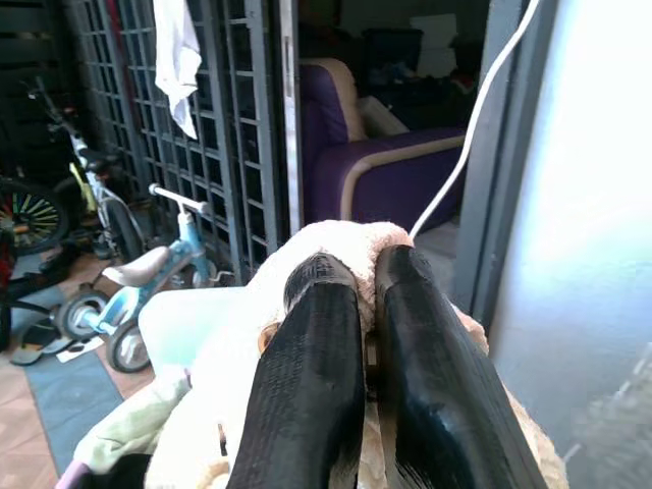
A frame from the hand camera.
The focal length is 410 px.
The surface at (551, 100) lies at roughly 64 centimeters from the camera.
The depth of the surface at (536, 252) is 74 centimeters.
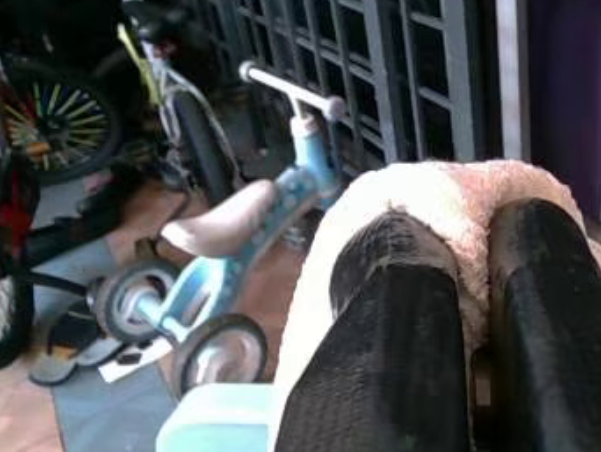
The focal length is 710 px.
The surface at (94, 364) lies at roughly 138 centimeters from the camera.
The depth of the surface at (413, 122) is 121 centimeters.
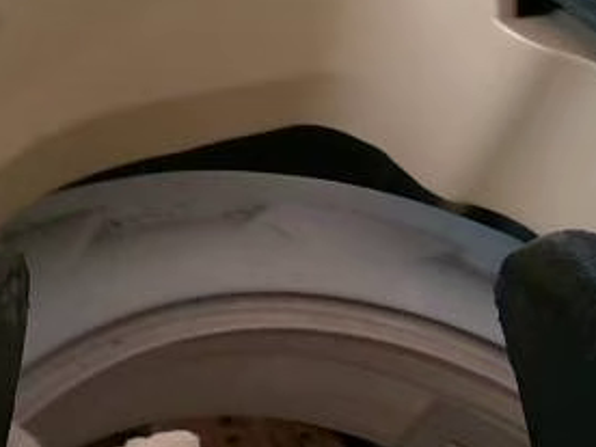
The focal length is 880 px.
The surface at (214, 186) lies at roughly 33 centimeters from the camera.
The depth of the surface at (55, 152) is 25 centimeters.
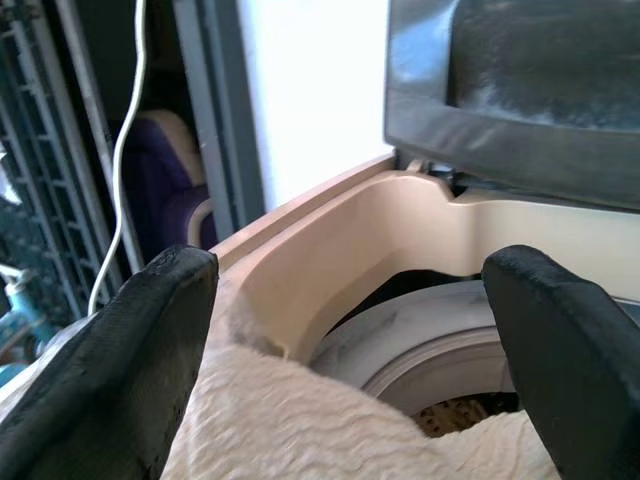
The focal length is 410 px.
The surface at (360, 350) lies at roughly 34 centimeters from the camera.
The depth of the surface at (349, 316) is 35 centimeters.
